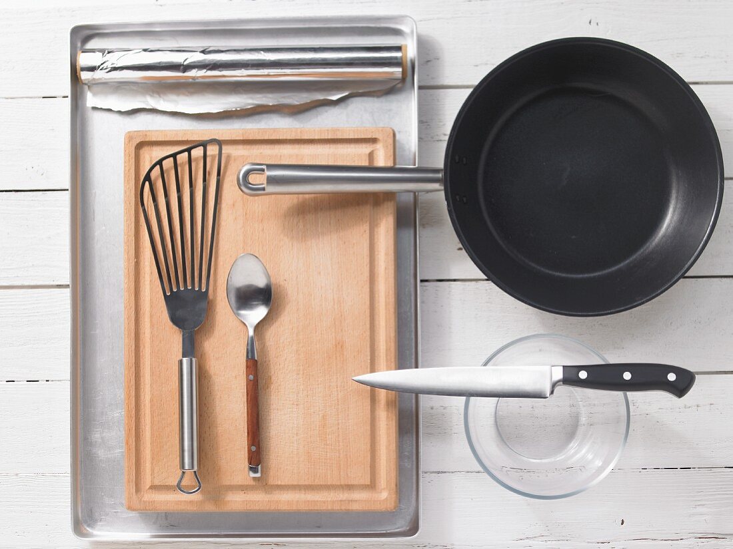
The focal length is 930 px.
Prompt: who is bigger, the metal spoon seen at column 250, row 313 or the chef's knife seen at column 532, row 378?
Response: The chef's knife.

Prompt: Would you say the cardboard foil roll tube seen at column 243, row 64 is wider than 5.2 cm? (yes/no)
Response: No.

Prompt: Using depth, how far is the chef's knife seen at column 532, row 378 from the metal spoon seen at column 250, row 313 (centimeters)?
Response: 25.5 cm.

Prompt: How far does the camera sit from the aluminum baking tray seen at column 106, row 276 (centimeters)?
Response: 87.3 cm.

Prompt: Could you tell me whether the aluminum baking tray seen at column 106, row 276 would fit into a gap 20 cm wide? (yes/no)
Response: No.

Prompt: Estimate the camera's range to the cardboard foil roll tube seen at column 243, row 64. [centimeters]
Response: 84.8 cm.

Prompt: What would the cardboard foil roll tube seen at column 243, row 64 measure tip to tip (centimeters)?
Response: 29.9 cm.

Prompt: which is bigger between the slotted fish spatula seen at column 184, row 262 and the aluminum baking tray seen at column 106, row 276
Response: The aluminum baking tray.

